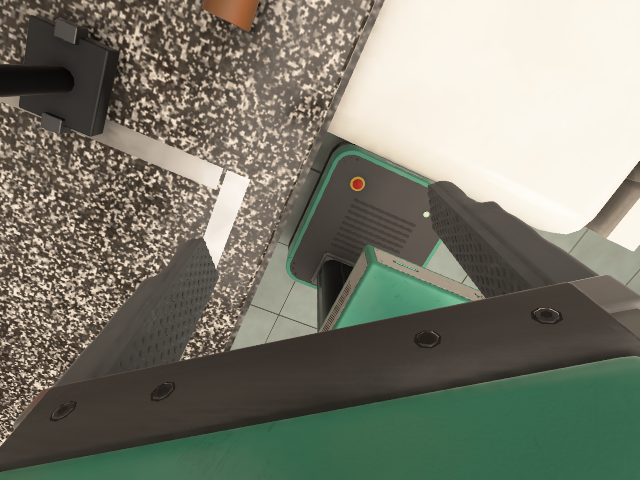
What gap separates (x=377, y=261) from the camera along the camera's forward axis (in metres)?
0.63

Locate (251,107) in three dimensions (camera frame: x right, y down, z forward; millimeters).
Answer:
(-90, -175, 494)

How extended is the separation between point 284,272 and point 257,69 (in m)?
1.21

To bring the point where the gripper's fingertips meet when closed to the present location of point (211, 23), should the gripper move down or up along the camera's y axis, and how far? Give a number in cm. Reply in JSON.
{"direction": "up", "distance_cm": 26.0}

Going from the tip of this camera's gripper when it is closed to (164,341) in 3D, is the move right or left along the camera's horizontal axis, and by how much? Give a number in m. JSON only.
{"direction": "left", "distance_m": 0.053}

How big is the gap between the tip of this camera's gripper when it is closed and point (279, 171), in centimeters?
36.0

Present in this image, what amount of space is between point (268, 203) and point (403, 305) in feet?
0.96

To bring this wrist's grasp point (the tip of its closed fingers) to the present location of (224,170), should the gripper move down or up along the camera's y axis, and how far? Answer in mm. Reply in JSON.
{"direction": "up", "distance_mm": 95}

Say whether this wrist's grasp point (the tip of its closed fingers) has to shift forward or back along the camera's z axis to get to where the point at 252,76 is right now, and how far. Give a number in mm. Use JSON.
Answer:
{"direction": "forward", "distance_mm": 294}

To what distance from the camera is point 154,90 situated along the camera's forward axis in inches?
19.08

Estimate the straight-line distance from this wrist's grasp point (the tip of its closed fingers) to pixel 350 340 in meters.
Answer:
0.12

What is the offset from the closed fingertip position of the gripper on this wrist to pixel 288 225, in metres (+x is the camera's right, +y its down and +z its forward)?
(-0.129, -0.056, 1.358)

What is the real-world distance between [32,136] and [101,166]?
93 mm

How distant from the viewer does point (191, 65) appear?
473mm

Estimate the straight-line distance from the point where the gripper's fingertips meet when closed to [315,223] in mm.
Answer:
1085

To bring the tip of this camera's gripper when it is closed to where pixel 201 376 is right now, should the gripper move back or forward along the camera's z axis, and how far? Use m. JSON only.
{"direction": "back", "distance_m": 0.113}

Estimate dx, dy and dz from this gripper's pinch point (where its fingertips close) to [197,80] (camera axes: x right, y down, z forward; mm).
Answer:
(-156, -201, 295)

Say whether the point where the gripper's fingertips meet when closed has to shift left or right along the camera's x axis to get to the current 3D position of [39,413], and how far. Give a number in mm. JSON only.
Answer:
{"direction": "left", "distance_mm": 55}

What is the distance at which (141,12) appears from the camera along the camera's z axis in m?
0.45

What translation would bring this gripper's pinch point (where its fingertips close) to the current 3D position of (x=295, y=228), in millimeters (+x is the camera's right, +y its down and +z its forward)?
(-94, -41, 1265)
